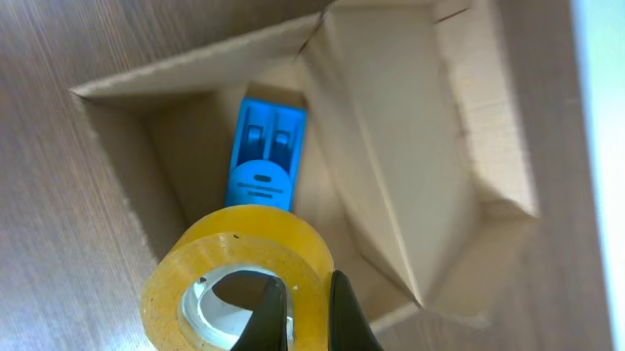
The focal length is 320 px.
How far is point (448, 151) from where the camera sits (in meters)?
0.248

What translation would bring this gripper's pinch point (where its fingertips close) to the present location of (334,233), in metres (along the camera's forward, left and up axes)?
(0.200, -0.023, -0.020)

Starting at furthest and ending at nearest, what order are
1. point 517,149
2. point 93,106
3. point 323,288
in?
point 517,149 > point 93,106 > point 323,288

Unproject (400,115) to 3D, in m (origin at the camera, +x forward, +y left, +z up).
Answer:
(0.209, -0.060, 0.039)

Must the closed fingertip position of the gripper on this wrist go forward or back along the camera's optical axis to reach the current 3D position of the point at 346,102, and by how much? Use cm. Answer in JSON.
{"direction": "forward", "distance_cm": 9.5}

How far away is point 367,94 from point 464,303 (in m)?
0.146

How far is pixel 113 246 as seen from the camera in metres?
0.255

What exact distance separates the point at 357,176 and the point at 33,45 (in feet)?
0.839

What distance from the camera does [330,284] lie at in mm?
89

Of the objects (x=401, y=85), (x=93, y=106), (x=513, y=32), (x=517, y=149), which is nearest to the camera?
(x=93, y=106)

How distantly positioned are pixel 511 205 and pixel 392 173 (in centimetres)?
14.3

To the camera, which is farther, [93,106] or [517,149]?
[517,149]

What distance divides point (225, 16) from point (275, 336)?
0.261 m

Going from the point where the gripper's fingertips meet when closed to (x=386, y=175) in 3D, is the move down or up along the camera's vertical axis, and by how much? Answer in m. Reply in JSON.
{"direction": "up", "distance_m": 0.034}

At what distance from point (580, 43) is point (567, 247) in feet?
0.737

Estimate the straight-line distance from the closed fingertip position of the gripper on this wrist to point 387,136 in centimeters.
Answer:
12.7

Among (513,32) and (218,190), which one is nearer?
(218,190)

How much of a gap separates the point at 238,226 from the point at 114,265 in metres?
0.228

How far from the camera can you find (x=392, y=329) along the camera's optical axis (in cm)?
31.9

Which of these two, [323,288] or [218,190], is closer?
[323,288]

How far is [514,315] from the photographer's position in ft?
1.156

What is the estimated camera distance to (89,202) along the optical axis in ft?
0.815

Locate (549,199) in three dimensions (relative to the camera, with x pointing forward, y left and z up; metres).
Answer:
(0.347, -0.265, -0.028)

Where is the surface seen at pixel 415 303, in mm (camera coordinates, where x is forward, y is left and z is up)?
(207, -69, -85)

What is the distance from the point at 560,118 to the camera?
0.340 meters

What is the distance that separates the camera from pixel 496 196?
274 millimetres

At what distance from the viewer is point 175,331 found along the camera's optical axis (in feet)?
0.301
